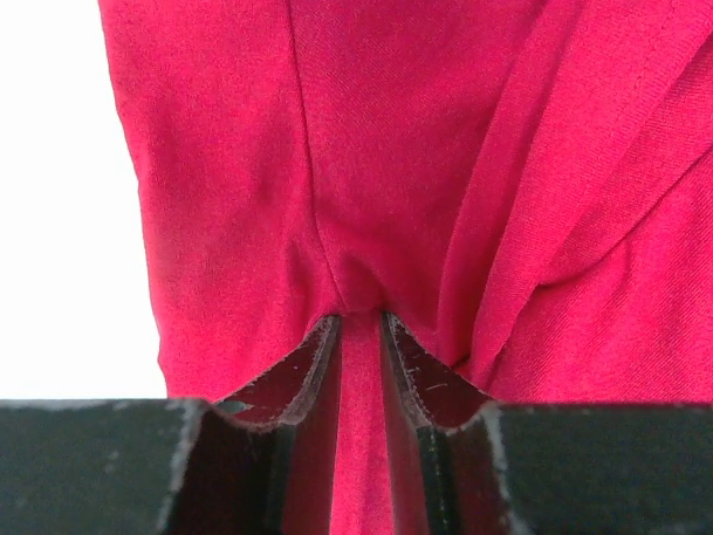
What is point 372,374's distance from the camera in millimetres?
156

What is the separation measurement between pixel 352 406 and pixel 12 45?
0.18 m

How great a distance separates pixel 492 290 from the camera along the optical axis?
12.0 centimetres

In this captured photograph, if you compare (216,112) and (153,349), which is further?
(153,349)

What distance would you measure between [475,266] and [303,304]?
0.06 meters

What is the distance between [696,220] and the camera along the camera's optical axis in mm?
108

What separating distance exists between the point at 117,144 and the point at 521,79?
0.459 ft

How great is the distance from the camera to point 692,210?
10.7 centimetres

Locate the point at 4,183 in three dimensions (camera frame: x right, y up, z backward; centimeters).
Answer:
(-15.2, 3.6, -19.8)

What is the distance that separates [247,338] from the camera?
16.8cm

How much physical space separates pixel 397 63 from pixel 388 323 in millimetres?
69

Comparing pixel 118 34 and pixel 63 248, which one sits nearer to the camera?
pixel 118 34

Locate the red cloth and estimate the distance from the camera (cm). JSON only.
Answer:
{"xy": [241, 163], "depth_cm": 14.5}

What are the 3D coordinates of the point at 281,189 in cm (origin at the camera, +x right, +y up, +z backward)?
(-2.3, 2.4, -14.3)

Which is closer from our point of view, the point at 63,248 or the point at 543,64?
the point at 543,64

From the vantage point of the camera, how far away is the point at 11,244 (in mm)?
212

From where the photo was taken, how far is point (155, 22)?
0.14m

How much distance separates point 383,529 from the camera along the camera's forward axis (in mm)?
179
